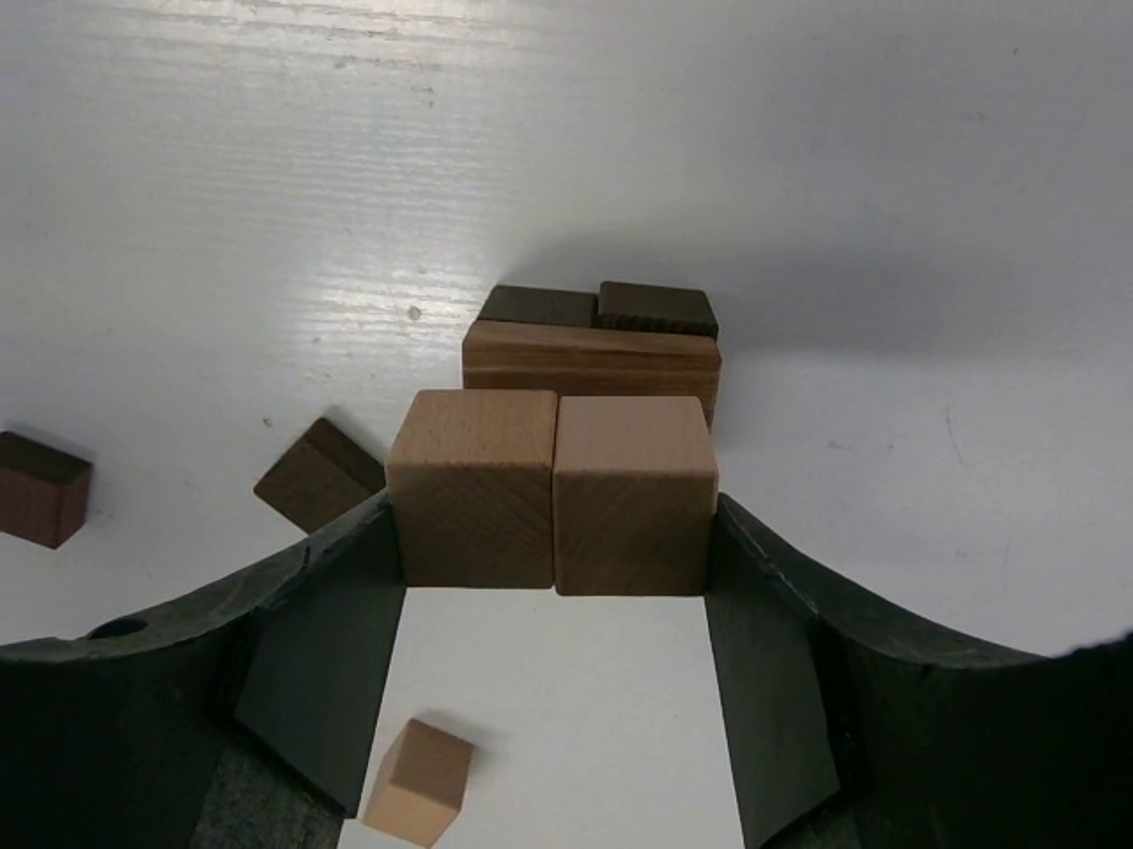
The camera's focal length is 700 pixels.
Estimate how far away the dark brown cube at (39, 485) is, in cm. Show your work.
True span ≈ 3.1 cm
Edge pixels: (22, 536), (52, 448)
Apparent span = √((52 − 22)² + (536 − 448)²) = 93 px
Distance from the camera = focal length × true span / apparent span = 700 × 3.1 / 93 = 23.3 cm
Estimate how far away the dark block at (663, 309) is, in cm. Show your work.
True span ≈ 2.9 cm
Edge pixels: (598, 303), (714, 315)
Apparent span = √((714 − 598)² + (315 − 303)²) = 117 px
Distance from the camera = focal length × true span / apparent span = 700 × 2.9 / 117 = 17.4 cm
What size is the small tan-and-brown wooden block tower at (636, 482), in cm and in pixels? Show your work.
True span ≈ 4.0 cm
Edge pixels: (636, 397), (636, 595)
Apparent span = 595 − 397 = 198 px
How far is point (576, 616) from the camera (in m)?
0.251
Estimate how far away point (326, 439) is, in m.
0.213
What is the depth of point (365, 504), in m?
0.134
